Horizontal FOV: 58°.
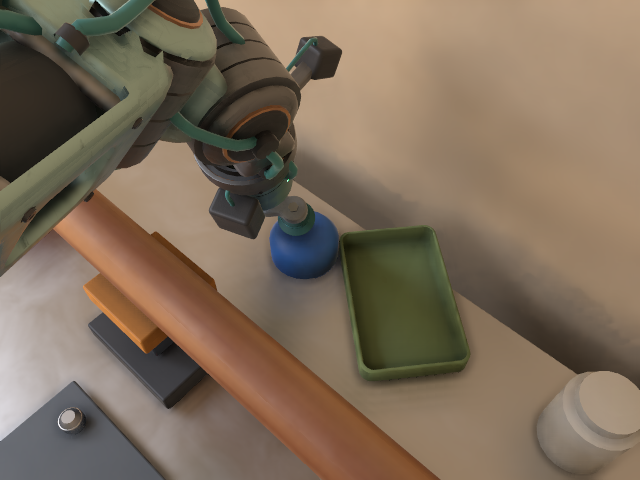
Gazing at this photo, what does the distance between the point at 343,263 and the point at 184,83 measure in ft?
0.96

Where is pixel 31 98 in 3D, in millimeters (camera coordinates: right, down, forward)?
(-94, -46, 189)

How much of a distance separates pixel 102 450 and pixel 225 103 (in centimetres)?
28.5

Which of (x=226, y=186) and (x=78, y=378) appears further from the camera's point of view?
(x=78, y=378)

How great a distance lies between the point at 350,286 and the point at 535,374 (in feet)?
0.55

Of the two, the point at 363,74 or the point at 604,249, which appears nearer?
the point at 604,249

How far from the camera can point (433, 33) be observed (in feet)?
1.53

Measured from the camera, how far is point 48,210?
218 mm

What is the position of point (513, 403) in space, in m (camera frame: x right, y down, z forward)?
(0.155, 0.131, 0.467)

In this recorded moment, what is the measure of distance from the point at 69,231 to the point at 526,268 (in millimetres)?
411

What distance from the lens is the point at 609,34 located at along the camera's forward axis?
373mm

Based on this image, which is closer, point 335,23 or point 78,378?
point 78,378

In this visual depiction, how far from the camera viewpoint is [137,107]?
0.21 meters

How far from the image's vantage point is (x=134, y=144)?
0.27m

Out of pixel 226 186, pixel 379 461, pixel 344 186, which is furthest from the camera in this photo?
pixel 344 186

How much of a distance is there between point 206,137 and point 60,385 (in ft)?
0.97

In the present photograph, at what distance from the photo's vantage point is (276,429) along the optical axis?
1.113ft

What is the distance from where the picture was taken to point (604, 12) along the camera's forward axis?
0.37 m

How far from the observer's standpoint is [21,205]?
0.16 metres

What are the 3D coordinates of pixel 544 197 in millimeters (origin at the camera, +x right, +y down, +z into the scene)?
(191, -36, 496)

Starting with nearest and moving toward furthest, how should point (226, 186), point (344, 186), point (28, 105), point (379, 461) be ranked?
1. point (28, 105)
2. point (379, 461)
3. point (226, 186)
4. point (344, 186)

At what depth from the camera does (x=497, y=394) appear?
47.1 centimetres

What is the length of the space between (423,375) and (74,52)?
0.36 metres
